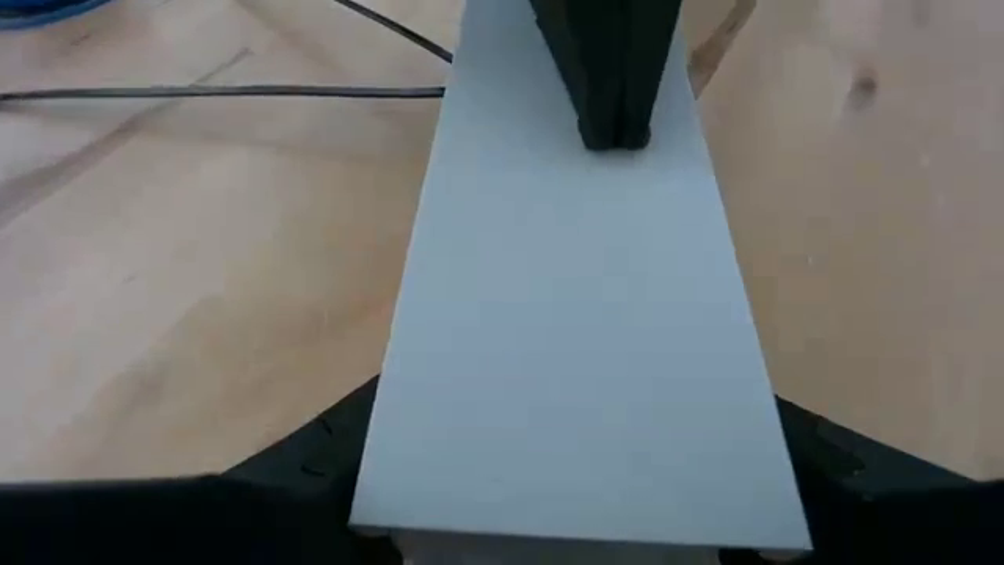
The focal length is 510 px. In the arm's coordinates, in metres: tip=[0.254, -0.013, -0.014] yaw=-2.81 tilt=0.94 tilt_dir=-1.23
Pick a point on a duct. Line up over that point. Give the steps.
Duct: pixel (573, 330)
Where the gripper would land: (553, 375)
Offset right in the picture ≈ 0.001 m
Offset up in the picture ≈ -0.008 m (measured parallel to the ground, though from here the point appears above the landing spot)
Picture right, in the arm's axes = (cos(yaw), sin(yaw)) = (cos(-2.81), sin(-2.81)) = (-0.946, -0.326)
Picture up, in the arm's axes = (-sin(yaw), cos(yaw)) = (0.326, -0.946)
Move = offset right · picture right + offset up · picture up = 0.001 · (-0.946, -0.326) + (-0.008) · (0.326, -0.946) = (-0.004, 0.007) m
Goal = tip + move = (0.254, -0.013) + (-0.004, 0.007) = (0.250, -0.006) m
Distance to move = √((-0.004)² + 0.007²) = 0.008 m
Lined up before moving (within 0.02 m)? 0.008 < 0.02, so yes
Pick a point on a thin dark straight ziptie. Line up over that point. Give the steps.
Thin dark straight ziptie: pixel (220, 93)
Where the gripper would land: (553, 375)
Offset right in the picture ≈ -0.116 m
Offset up in the picture ≈ 0.115 m
Picture right, in the arm's axes = (cos(yaw), sin(yaw)) = (cos(-2.81), sin(-2.81)) = (-0.946, -0.326)
Picture up, in the arm's axes = (-sin(yaw), cos(yaw)) = (0.326, -0.946)
Move = offset right · picture right + offset up · picture up = -0.116 · (-0.946, -0.326) + 0.115 · (0.326, -0.946) = (0.147, -0.071) m
Goal = tip + move = (0.254, -0.013) + (0.147, -0.071) = (0.401, -0.084) m
Distance to move = √(0.147² + (-0.071)²) = 0.163 m
Lined up before moving (within 0.02 m)? 0.163 ≥ 0.02, so no
